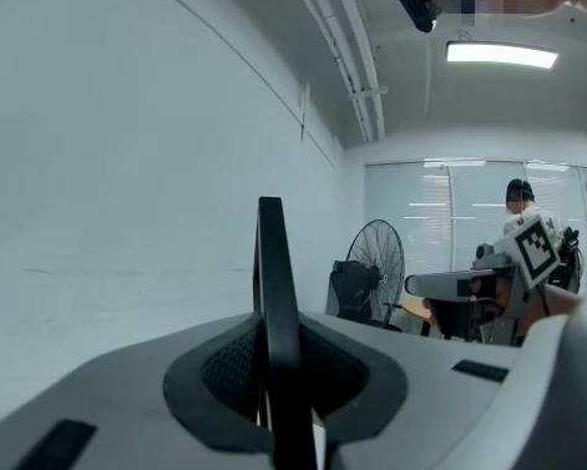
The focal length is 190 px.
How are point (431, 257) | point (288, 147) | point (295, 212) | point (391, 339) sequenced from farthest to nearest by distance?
point (431, 257) → point (295, 212) → point (288, 147) → point (391, 339)

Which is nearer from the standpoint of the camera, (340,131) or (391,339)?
(391,339)

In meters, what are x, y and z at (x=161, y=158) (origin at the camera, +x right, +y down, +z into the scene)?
(-0.411, -0.232, 0.475)

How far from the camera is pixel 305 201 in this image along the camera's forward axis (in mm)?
1410

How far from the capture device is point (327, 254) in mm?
1914

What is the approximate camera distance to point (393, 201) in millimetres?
2184

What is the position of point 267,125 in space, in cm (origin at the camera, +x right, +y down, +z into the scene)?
(-14.0, -61.2, 93.6)

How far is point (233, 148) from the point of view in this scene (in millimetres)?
744

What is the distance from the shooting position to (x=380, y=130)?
2.043 m

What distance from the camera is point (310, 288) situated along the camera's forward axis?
1.596m

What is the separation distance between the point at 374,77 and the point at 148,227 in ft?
6.304

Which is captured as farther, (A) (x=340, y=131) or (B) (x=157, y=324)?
(A) (x=340, y=131)

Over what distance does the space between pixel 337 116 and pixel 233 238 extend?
226.8 centimetres

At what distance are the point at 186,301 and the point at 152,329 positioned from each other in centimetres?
15.2

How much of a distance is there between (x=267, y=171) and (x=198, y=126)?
45.0cm

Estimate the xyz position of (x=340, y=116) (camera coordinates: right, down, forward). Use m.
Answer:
(0.701, -1.664, 2.339)

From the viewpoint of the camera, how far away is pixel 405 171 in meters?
2.114

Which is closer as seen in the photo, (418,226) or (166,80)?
(166,80)

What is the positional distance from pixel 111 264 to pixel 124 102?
46.2cm

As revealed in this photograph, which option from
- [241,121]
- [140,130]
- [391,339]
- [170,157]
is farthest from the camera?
[241,121]

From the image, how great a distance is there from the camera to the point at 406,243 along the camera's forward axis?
6.872 feet

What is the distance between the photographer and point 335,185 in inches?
82.17

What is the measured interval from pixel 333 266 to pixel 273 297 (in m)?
2.124
